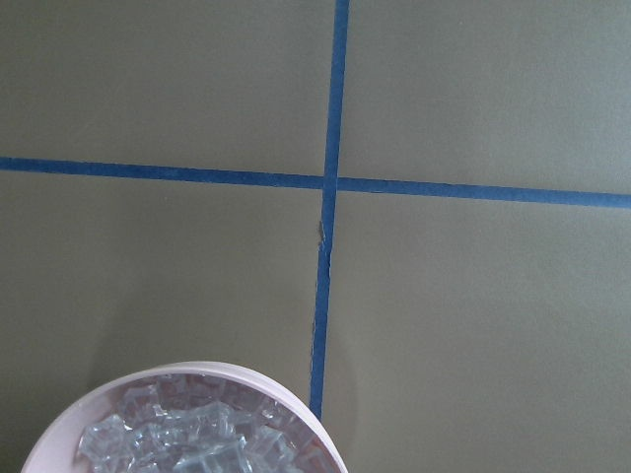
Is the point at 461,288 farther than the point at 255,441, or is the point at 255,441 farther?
the point at 461,288

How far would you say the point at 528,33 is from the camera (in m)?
0.344

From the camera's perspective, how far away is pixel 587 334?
350mm

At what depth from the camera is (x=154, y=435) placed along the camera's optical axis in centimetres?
30.1

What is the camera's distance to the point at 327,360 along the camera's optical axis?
1.157 ft

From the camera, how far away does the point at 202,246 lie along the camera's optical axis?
0.352 metres

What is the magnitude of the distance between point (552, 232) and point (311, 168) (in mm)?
191

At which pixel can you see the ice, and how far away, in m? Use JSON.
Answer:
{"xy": [186, 435], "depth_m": 0.297}

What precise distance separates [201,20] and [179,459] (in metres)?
0.315

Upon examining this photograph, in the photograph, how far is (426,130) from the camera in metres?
0.347

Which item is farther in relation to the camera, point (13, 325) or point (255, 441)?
point (13, 325)

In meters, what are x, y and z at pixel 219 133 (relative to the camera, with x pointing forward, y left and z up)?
(0.349, 0.075, 0.078)

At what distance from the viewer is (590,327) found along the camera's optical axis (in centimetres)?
35.0

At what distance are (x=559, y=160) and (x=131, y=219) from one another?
1.085ft

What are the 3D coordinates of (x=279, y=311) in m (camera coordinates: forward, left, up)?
(0.352, 0.029, -0.059)

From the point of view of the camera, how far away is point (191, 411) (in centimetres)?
30.0

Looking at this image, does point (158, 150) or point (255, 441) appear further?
point (158, 150)

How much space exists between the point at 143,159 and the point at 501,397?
13.06 inches
